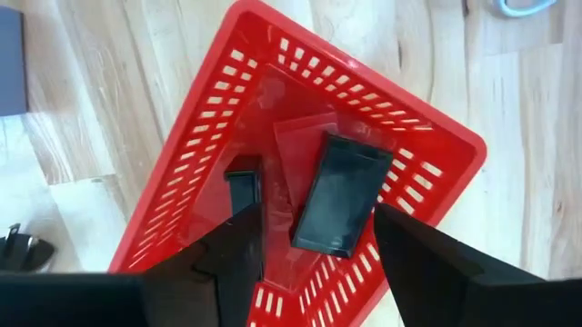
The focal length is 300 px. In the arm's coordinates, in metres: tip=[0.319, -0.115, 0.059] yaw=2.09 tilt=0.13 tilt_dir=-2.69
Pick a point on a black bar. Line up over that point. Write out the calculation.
Black bar: at (341, 196)
Spot straight below the gripper: (312, 185)
Gap right in the picture ≈ 0.015 m
Gap up in the picture ≈ -0.005 m
Picture right, in the arm's axes = (cos(yaw), sin(yaw)) = (cos(2.09), sin(2.09)) = (-0.496, 0.868)
Picture up, in the arm's axes = (-sin(yaw), cos(yaw)) = (-0.868, -0.496)
Move = gap right · picture right + gap up · picture up = 0.015 · (-0.496, 0.868) + (-0.005) · (-0.868, -0.496) = (-0.003, 0.015) m
New position = tip + move = (0.319, -0.115) + (-0.003, 0.015) = (0.316, -0.100) m
Length of the move = √((-0.003)² + 0.015²) = 0.015 m
Lined up already (within 0.02 m)? 0.015 < 0.02, so yes
